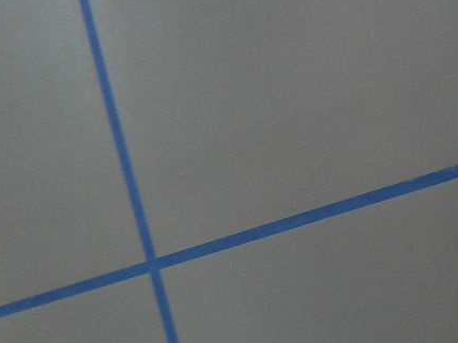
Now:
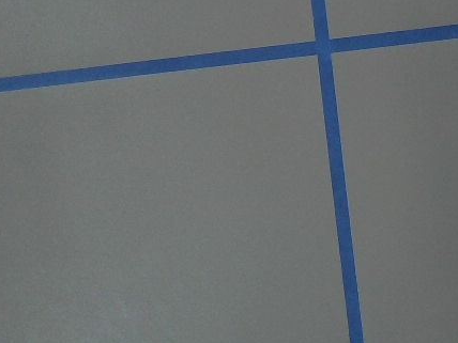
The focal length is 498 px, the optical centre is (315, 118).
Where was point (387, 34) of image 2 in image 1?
[197, 247]
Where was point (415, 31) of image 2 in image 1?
[218, 241]
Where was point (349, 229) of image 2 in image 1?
out of view
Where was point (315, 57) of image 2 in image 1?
[148, 274]
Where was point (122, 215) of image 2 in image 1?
out of view
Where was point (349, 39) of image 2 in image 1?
[169, 256]
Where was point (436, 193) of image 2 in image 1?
out of view
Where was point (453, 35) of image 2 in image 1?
[248, 239]
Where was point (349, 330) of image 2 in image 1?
out of view
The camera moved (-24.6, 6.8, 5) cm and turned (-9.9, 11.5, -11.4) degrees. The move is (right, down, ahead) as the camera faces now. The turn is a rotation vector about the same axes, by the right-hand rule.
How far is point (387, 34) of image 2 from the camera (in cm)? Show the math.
In image 1: (197, 247)
Lens distortion: small
Corrected for the turn = (197, 247) rotated by (9.9, -11.5, 11.4) degrees = (73, 128)
Shift in x = 73 - 387 = -314 px
Pixels from centre = 73 - 315 = -242 px
Depth = (focal length * move right - pixels from centre * move ahead) / shift = (498 * (-24.6) - (-242) * 5) / (-314) = (-12250.8 - (-1210)) / (-314) = -11040.8 / (-314) = 35.2 cm
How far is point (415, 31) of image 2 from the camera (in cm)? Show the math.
In image 1: (218, 241)
Lens distortion: small
Corrected for the turn = (218, 241) rotated by (9.9, -11.5, 11.4) degrees = (97, 125)
Shift in x = 97 - 415 = -318 px
Pixels from centre = 97 - 315 = -218 px
Depth = (focal length * move right - pixels from centre * move ahead) / shift = (498 * (-24.6) - (-218) * 5) / (-318) = (-12250.8 - (-1090)) / (-318) = -11160.8 / (-318) = 35.1 cm
